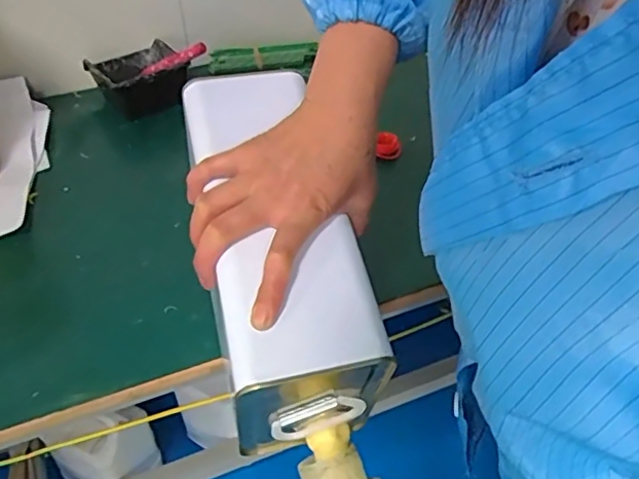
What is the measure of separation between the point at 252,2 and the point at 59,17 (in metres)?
0.321

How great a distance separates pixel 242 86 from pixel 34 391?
314 mm

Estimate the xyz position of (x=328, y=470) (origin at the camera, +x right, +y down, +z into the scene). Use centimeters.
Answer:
(0.6, 17.0, 44.7)

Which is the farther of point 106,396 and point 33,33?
point 33,33

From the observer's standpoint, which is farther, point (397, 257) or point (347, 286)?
point (397, 257)

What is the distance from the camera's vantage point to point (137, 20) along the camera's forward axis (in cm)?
104.6

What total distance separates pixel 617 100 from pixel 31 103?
34.44 inches

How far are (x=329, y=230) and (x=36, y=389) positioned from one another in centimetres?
30.1

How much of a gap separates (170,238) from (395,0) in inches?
14.72

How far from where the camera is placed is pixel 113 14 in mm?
1008

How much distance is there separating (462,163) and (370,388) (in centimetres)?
28.7

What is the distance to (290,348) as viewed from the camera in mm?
374

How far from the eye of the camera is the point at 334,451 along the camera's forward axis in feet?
1.526

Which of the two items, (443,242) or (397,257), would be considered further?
(397,257)

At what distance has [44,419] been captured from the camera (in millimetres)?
500

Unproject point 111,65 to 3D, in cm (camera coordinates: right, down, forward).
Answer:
(-32.1, -26.9, 93.6)

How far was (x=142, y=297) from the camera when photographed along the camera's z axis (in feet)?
1.967

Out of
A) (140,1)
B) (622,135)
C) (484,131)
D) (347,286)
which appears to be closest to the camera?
(622,135)

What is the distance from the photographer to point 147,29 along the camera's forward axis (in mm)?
1070

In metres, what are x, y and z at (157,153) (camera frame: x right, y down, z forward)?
(-0.213, -0.113, 0.800)

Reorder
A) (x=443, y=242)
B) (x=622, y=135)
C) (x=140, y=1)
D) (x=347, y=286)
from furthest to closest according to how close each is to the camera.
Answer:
1. (x=140, y=1)
2. (x=347, y=286)
3. (x=443, y=242)
4. (x=622, y=135)

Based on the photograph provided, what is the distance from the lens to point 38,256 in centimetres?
65.5

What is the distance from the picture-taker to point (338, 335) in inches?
15.07
